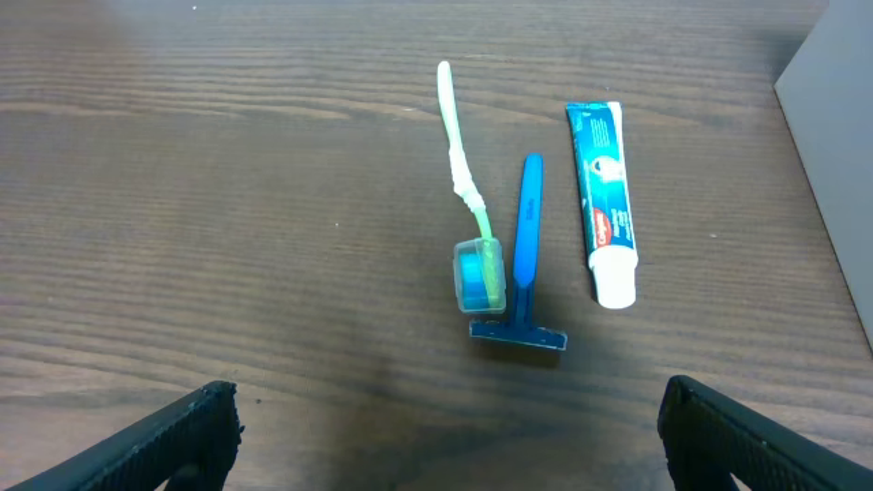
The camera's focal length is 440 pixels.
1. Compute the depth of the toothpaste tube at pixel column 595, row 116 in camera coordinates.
The depth is 255 mm.
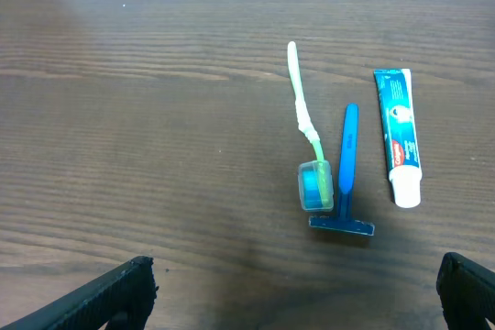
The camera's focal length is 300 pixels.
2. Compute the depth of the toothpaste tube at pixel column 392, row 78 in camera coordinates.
The depth is 256 mm.
